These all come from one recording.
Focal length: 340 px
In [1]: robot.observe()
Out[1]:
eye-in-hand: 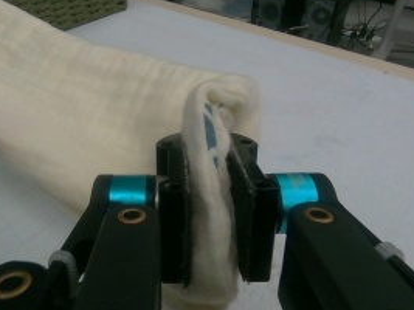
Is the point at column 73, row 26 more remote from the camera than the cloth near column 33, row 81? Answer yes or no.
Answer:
Yes.
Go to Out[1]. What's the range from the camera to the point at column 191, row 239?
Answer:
8.2 cm.
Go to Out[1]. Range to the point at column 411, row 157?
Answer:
28.4 cm.
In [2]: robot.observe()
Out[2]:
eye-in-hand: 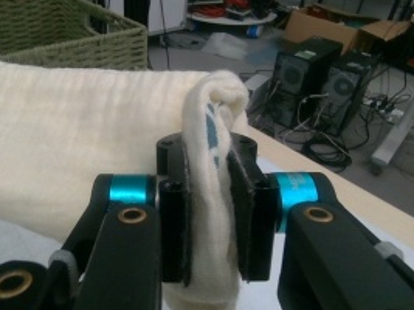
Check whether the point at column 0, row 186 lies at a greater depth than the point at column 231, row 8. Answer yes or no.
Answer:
No.
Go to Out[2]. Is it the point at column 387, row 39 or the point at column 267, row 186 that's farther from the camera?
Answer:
The point at column 387, row 39.
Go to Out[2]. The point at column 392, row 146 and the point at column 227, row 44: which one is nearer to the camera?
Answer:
The point at column 392, row 146.
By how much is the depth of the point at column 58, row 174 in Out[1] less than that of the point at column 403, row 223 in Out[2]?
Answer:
24.7 cm.
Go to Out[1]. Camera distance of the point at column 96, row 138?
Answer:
15.3 cm.
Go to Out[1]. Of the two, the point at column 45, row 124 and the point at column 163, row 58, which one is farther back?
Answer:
The point at column 163, row 58.
